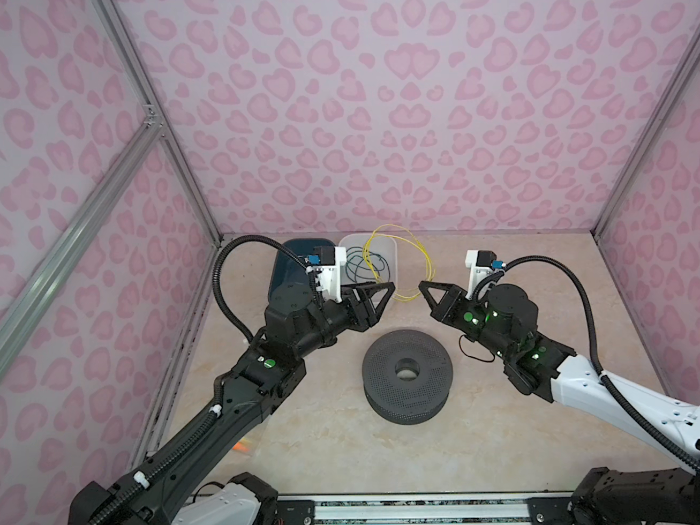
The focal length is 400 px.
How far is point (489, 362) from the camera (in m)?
0.685
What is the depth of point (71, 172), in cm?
72.7
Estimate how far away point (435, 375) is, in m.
0.866
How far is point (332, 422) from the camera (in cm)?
87.2
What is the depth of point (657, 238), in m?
1.022
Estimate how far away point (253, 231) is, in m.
1.250
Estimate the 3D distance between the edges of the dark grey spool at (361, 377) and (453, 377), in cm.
20.1
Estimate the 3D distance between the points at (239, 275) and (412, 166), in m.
0.578
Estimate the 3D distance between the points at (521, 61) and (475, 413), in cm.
78.5
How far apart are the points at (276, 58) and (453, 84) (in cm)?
40.3
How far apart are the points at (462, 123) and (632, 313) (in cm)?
69.3
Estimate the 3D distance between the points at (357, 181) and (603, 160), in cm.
67.0
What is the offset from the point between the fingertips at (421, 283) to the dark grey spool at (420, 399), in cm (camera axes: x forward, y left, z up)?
7.7, -0.4, -24.5
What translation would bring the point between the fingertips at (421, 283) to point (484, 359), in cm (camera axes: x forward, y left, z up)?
-7.0, -10.3, -12.7
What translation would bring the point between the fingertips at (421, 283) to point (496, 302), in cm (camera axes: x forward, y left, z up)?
-17.6, -9.4, -2.0
